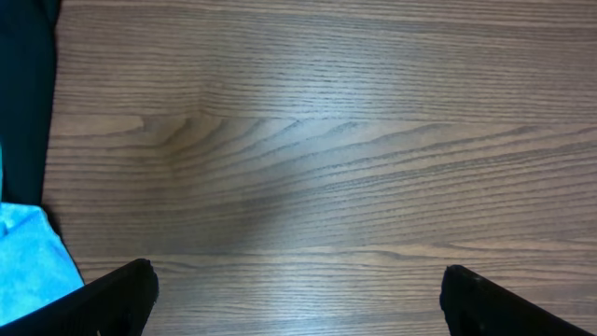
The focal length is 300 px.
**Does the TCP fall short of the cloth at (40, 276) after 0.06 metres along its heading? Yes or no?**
Yes.

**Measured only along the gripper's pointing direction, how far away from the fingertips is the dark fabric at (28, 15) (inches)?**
About 6.9 inches.

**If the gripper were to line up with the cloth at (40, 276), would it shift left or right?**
Going by the photo, left.

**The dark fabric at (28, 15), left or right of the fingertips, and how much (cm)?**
19.8 centimetres left to line up with the dark fabric at (28, 15).

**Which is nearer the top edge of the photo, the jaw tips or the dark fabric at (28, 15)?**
The dark fabric at (28, 15) is nearer the top of the photo than the jaw tips.

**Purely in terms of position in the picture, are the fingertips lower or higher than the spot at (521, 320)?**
In the picture, the fingertips appear higher than the spot at (521, 320).

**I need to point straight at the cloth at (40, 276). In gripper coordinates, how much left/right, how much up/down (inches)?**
In the end effector's frame, pointing the fingers straight at the cloth at (40, 276) calls for a shift of 8.5 inches left and 4.7 inches down.

